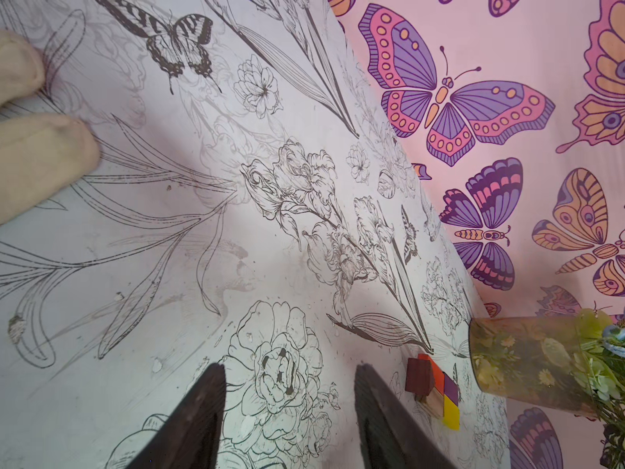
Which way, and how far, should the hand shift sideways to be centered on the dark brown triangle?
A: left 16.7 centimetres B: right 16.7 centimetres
B: right 16.7 centimetres
